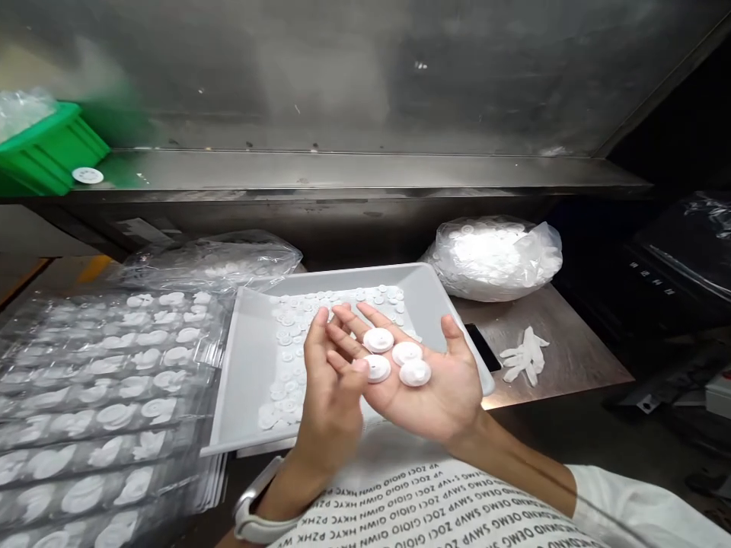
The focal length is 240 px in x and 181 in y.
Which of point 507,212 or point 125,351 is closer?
point 125,351

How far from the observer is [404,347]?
21.4cm

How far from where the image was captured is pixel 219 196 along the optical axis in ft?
1.25

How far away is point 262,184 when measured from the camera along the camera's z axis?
0.37 metres

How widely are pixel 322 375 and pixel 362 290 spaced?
0.49 metres

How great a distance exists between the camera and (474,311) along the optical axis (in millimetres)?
654

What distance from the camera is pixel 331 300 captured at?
659 mm

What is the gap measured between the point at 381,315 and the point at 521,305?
2.019ft

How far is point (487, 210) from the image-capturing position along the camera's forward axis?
0.66 metres

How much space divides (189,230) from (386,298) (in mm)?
511

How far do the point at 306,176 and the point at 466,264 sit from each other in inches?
13.27

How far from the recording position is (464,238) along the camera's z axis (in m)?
0.53

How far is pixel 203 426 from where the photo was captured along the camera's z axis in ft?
1.36

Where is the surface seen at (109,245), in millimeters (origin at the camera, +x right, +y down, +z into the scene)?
(-596, -89, 631)

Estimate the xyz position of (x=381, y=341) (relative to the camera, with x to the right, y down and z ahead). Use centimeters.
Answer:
(1.4, 7.8, 21.1)

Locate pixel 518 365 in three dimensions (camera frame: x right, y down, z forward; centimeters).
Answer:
(36.1, 28.4, 54.4)

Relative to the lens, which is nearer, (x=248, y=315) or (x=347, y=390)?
(x=347, y=390)

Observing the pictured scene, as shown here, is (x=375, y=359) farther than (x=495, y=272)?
No

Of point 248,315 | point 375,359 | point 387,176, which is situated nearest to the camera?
point 375,359

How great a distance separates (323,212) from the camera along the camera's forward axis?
0.61 m

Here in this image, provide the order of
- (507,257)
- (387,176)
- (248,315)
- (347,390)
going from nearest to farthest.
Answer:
(347,390), (387,176), (507,257), (248,315)

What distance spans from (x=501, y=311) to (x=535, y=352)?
151mm

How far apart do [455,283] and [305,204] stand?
1.426 feet
